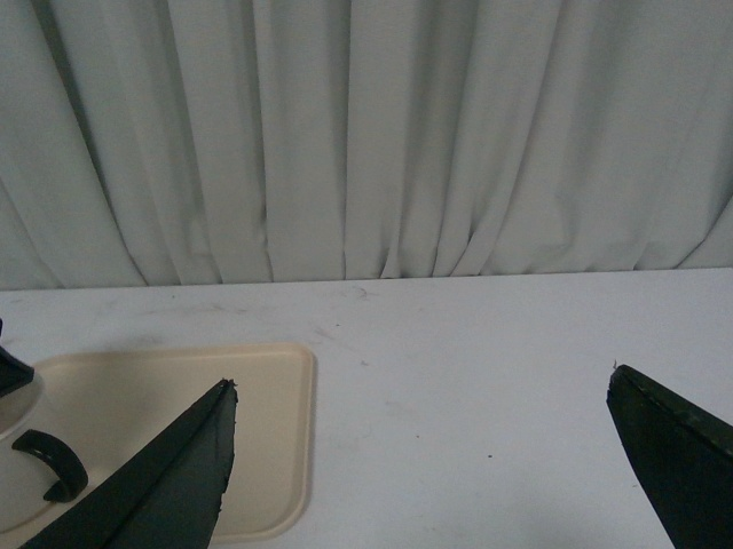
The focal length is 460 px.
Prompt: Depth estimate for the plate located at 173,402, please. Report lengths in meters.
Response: 0.455 m.

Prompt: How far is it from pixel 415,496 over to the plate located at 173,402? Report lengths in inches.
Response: 10.0 in.

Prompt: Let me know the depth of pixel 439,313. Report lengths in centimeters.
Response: 58.3 cm.

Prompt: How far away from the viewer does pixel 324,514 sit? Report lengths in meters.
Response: 0.351 m.

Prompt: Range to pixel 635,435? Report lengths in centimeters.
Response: 9.0 cm.

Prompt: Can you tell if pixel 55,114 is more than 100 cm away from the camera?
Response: No.

